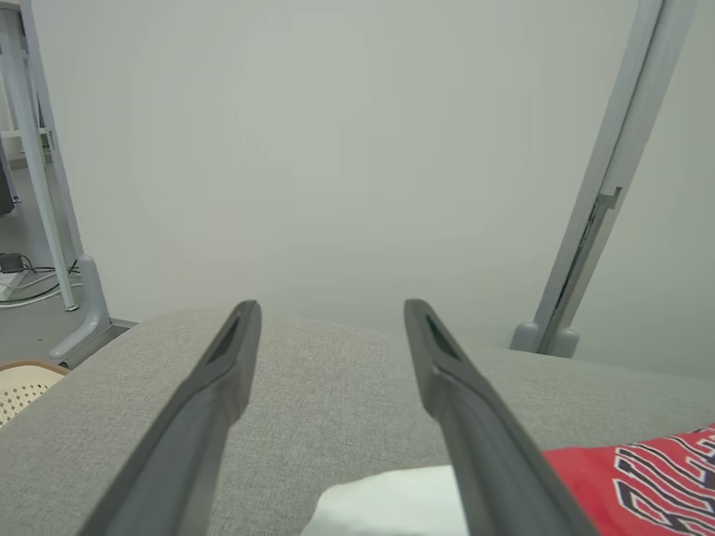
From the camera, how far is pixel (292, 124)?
62 centimetres
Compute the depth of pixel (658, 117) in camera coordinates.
55 centimetres
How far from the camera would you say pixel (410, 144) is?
61 centimetres
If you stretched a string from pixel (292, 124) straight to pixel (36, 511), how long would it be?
59 centimetres
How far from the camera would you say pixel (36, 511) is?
19 centimetres
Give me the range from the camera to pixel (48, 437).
24 centimetres
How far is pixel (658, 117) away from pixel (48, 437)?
81 centimetres
